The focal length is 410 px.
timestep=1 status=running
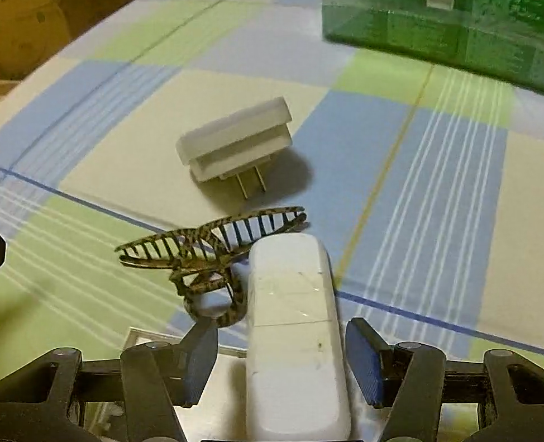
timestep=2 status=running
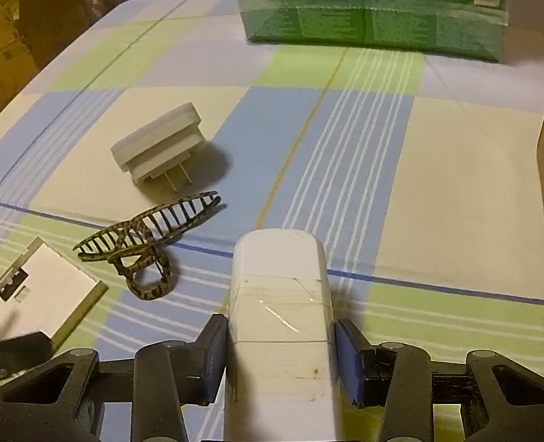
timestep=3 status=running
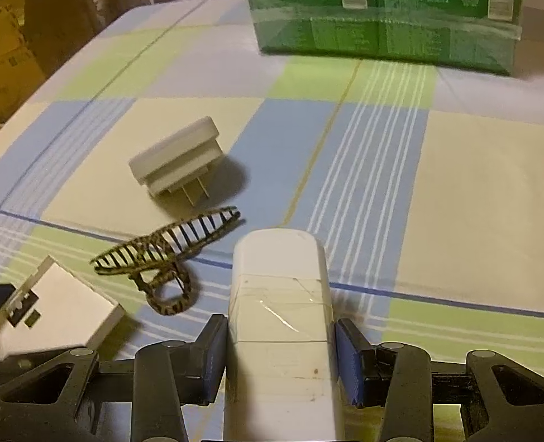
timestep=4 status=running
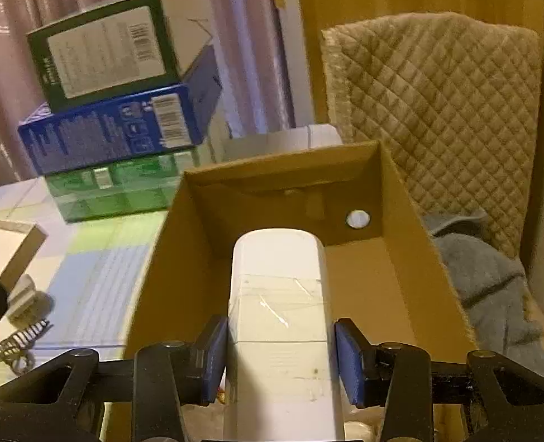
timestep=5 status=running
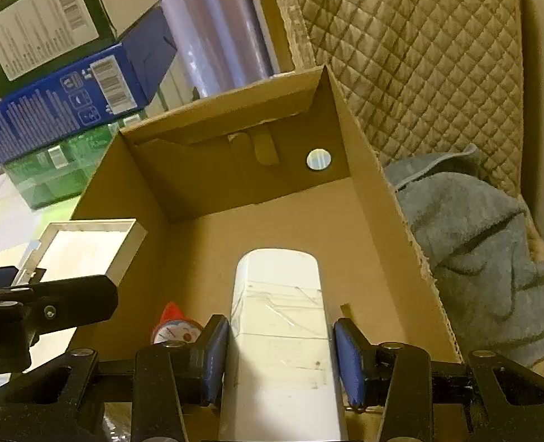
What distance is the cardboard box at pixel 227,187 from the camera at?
434 millimetres.
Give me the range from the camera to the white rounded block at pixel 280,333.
129 millimetres.
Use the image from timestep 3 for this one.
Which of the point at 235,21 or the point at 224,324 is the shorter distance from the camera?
The point at 224,324.
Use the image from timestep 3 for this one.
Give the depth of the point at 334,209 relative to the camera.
271 millimetres.
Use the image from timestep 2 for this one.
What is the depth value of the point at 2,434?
51 millimetres.
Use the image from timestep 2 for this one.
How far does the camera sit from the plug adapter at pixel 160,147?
263 millimetres.
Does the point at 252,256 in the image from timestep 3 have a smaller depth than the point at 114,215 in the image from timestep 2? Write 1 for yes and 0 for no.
1
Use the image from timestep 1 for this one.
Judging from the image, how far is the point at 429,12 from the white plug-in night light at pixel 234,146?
223 millimetres.
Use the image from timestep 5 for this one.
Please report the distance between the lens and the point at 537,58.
655 millimetres.
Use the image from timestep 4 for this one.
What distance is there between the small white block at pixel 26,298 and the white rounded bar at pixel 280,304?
450 millimetres.
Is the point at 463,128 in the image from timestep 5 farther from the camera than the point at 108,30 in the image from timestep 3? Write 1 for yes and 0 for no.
1
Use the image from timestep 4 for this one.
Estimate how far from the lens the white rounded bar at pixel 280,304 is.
139 millimetres.
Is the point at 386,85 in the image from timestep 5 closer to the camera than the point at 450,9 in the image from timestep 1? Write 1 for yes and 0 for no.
0
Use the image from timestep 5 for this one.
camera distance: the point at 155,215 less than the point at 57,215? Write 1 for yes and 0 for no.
1
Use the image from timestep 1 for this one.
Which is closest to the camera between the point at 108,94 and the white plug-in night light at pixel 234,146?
The white plug-in night light at pixel 234,146.
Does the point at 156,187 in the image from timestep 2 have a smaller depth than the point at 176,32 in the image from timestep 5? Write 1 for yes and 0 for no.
1
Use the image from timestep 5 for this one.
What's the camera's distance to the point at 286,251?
154 millimetres.
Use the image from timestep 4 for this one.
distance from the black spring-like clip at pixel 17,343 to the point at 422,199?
714 millimetres.
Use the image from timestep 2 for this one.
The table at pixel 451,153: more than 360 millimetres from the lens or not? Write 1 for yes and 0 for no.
0
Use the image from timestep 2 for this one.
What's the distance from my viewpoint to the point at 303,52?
391 millimetres.
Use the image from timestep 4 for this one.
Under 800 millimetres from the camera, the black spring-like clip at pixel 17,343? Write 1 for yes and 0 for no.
1
